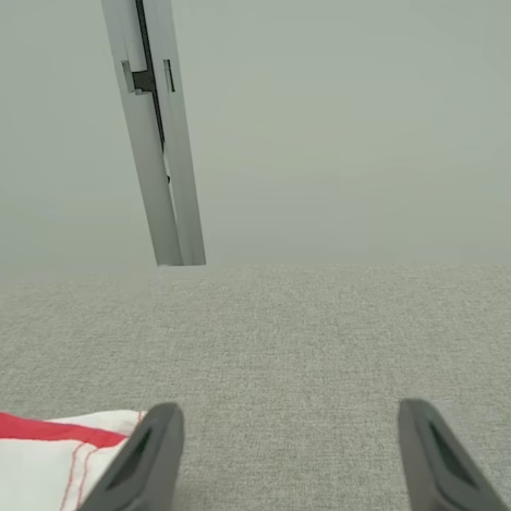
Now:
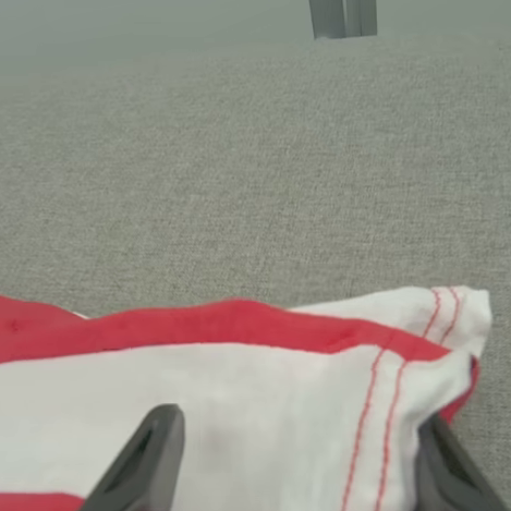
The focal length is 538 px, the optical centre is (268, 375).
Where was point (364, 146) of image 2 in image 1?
[149, 336]
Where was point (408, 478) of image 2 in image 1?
[74, 498]
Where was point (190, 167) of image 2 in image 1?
[14, 349]
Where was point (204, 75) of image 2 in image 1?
[41, 287]
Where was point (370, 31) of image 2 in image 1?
[200, 262]
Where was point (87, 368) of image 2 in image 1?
out of view
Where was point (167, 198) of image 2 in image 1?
out of view
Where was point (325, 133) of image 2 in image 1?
[123, 327]
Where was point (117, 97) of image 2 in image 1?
out of view
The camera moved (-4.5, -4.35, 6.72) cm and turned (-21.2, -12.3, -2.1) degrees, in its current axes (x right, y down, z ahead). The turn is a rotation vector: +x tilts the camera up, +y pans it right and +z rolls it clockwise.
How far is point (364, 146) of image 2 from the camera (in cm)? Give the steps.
Match in image 1: (149, 336)
Lens distortion: small
Without the rotation = (149, 336) rotated by (21.2, 12.3, 2.1) degrees = (267, 121)
Disparity in x = 267 - 364 = -97 px
Pixels from centre = 267 - 268 = -1 px
Depth = (focal length * move right - pixels from centre * move ahead) / disparity = (538 * (-4.5) - (-1) * 6.72) / (-97) = (-2421 - (-6.72)) / (-97) = -2414.28 / (-97) = 24.9 cm
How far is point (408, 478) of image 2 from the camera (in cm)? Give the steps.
Match in image 1: (74, 498)
Lens distortion: small
Without the rotation = (74, 498) rotated by (21.2, 12.3, 2.1) degrees = (199, 290)
Disparity in x = 199 - 408 = -209 px
Pixels from centre = 199 - 268 = -69 px
Depth = (focal length * move right - pixels from centre * move ahead) / disparity = (538 * (-4.5) - (-69) * 6.72) / (-209) = (-2421 - (-463.68)) / (-209) = -1957.32 / (-209) = 9.4 cm
